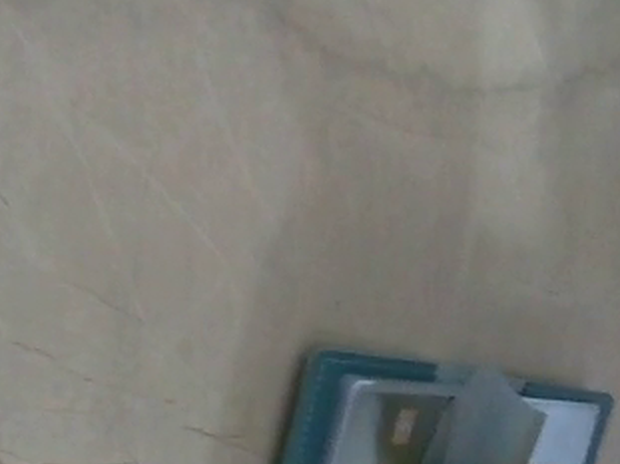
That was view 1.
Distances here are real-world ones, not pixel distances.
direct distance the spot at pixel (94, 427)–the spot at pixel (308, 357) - 0.066m
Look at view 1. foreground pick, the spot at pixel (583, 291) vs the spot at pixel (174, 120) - the spot at pixel (174, 120)
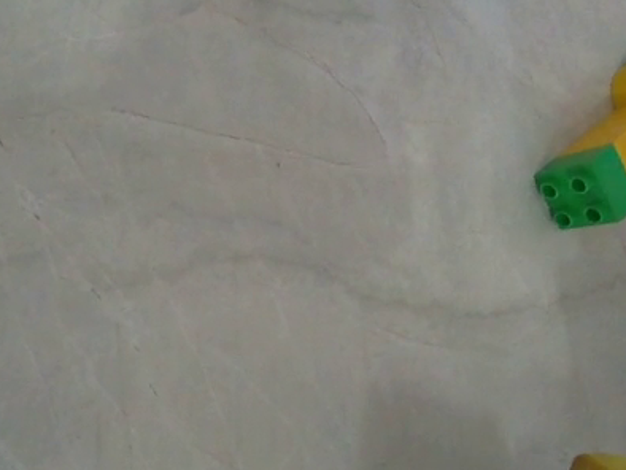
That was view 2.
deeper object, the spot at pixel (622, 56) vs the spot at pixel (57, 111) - the spot at pixel (622, 56)
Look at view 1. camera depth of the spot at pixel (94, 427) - 0.182m
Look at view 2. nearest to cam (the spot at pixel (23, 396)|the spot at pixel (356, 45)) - the spot at pixel (23, 396)
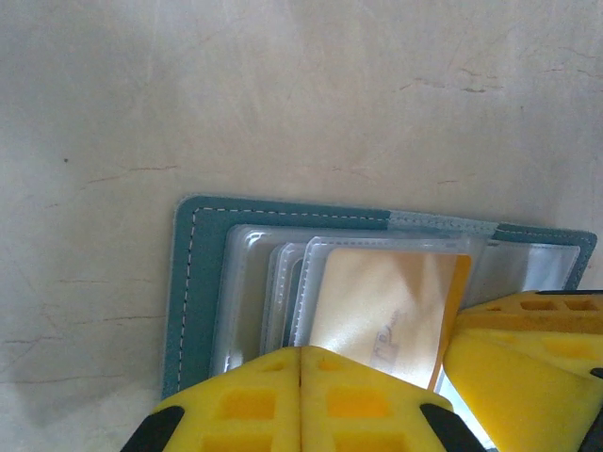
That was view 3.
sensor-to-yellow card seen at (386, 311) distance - 0.102m
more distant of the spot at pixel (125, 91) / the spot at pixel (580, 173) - the spot at pixel (580, 173)
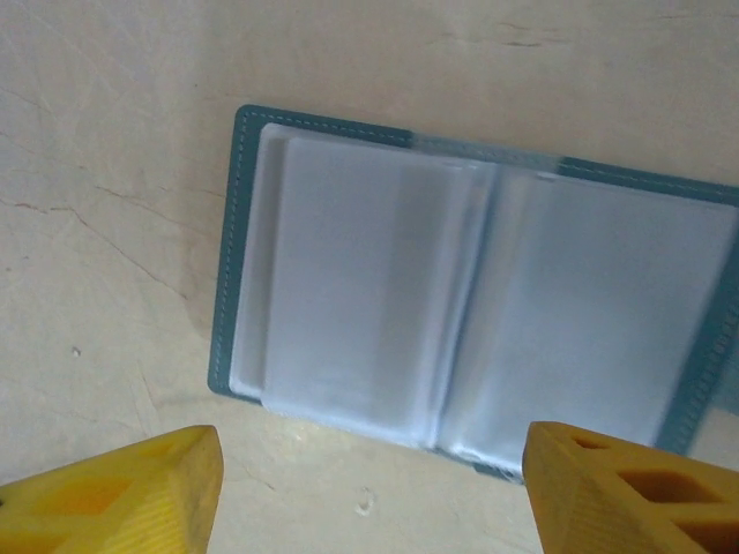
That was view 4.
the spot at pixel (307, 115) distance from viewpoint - 0.147m
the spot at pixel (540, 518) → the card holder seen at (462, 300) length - 0.066m
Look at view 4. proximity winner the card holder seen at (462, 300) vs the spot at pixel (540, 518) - the spot at pixel (540, 518)
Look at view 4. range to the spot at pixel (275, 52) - 0.146m
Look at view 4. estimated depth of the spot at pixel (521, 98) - 0.132m
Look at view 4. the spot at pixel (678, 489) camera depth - 0.069m
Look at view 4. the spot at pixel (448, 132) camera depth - 0.139m
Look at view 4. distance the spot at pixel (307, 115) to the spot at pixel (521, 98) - 0.066m
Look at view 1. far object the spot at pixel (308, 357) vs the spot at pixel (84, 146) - the spot at pixel (308, 357)
